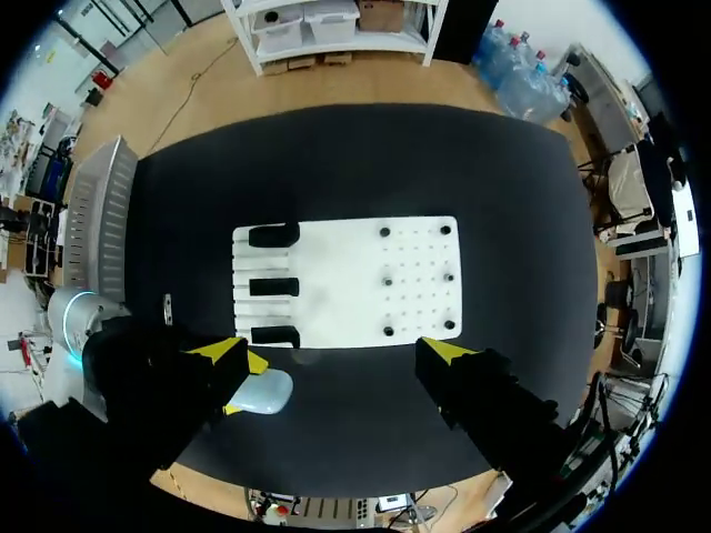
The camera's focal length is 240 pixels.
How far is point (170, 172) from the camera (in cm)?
31.8
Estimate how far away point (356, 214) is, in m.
0.29
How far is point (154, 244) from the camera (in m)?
0.31
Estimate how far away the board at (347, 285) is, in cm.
29.9
